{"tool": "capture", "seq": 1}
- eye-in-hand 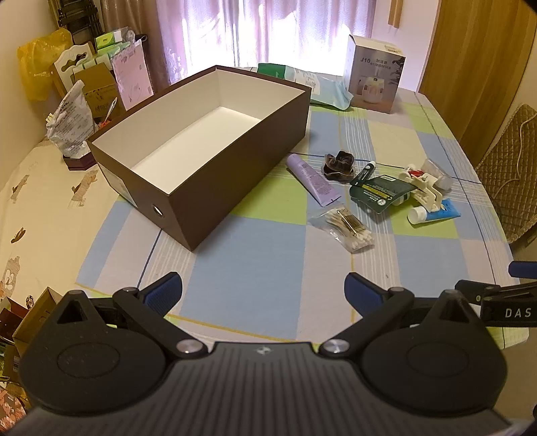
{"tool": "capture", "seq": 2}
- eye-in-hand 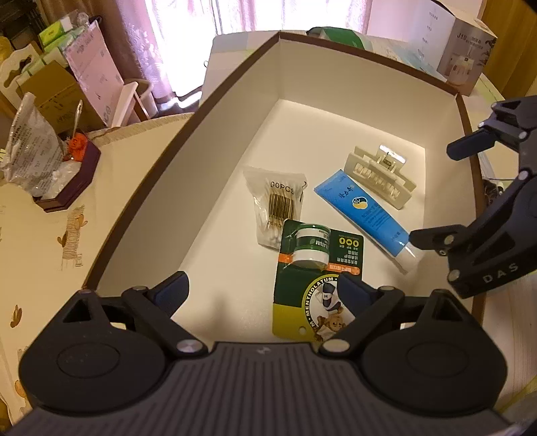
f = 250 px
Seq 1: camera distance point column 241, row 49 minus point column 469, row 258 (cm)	109
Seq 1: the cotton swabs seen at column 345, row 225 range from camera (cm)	35
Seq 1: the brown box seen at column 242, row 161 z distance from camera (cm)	35
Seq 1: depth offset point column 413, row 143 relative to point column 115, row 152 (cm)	12
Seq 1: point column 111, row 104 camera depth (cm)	98
